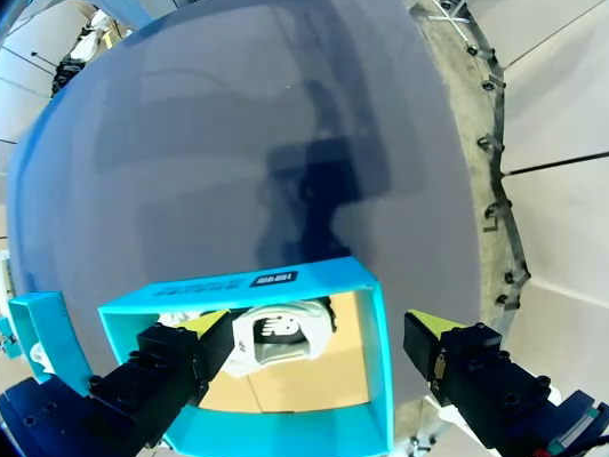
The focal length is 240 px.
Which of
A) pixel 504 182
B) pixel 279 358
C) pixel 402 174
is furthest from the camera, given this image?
pixel 504 182

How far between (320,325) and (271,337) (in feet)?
0.291

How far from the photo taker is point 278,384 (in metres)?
0.368

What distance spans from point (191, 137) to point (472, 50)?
184.8 cm

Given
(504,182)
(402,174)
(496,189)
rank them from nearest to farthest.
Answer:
(402,174), (504,182), (496,189)

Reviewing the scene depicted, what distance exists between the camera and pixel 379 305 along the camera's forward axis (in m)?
0.218

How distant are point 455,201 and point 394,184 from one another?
0.382 feet

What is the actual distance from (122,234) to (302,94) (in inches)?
16.46

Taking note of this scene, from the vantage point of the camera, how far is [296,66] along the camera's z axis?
0.347 metres

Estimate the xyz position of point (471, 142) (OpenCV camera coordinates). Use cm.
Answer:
(95.9, -49.9, 109.0)

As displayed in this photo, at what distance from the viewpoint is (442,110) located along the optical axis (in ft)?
1.121

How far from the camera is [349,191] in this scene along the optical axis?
354 mm

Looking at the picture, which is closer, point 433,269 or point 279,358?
point 279,358

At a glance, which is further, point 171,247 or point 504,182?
point 504,182

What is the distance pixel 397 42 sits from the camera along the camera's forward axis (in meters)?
0.337

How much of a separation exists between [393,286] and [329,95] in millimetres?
325

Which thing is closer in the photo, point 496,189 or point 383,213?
point 383,213

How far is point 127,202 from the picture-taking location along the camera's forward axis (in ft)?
1.210

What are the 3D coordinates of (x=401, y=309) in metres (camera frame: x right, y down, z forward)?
(0.158, 0.134, 0.359)

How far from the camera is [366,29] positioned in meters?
0.338

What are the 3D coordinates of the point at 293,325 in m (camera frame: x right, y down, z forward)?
(-0.017, 0.134, 0.316)

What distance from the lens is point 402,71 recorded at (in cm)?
34.1

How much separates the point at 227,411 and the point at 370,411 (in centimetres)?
28.4
